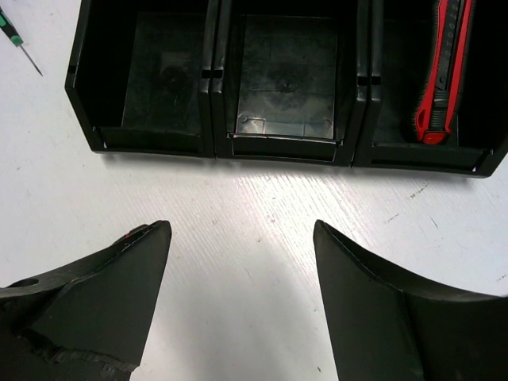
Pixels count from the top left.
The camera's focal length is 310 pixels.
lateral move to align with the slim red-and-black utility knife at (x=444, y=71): 0.172 m right
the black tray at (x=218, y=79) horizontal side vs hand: Left
